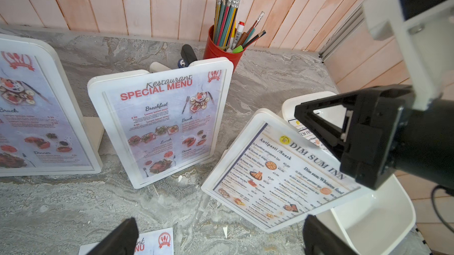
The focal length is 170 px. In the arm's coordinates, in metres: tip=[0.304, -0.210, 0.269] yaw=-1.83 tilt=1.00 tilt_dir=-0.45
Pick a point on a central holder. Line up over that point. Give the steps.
Central holder: at (166, 119)
Spot straight below the gripper: (180, 225)
Offset right in the picture: about -0.044 m
Offset up in the picture: about 0.119 m
Picture right, in the arm's axes = (cos(yaw), sin(yaw)) = (cos(-1.83), sin(-1.83)) = (-0.256, -0.967)
Picture up, in the arm's axes = (-sin(yaw), cos(yaw)) = (0.967, -0.256)
Move = offset right * picture right + offset up * picture up = -0.044 * (-0.256, -0.967) + 0.119 * (0.967, -0.256) = (0.126, 0.012) m
New position = tip + move = (0.304, -0.210) + (0.126, 0.012) = (0.430, -0.198) m
Distance to move = sqrt(0.126^2 + 0.012^2) = 0.127 m
Lined up before the move (within 0.02 m)? 0.127 >= 0.02, so no
